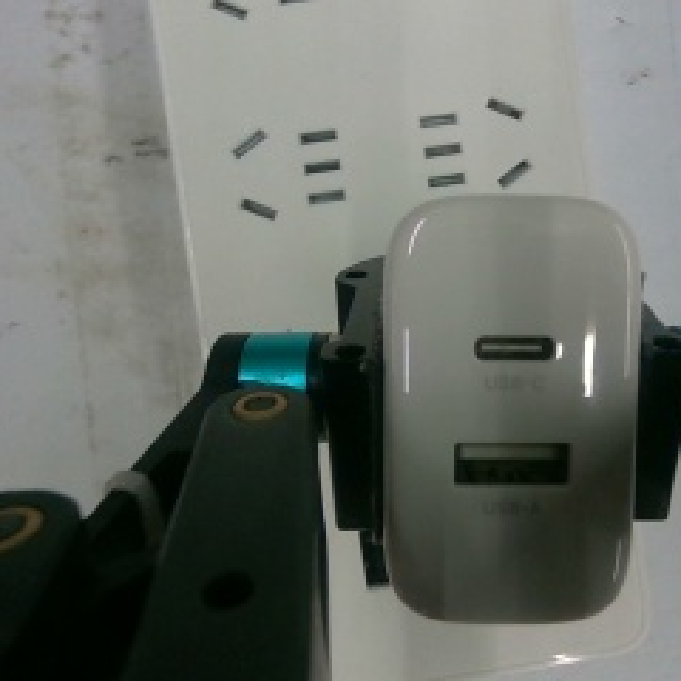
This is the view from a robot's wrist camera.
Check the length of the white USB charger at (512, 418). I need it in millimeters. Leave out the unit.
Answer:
60
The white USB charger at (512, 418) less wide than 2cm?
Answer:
no
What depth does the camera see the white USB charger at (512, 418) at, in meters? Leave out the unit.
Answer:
0.084
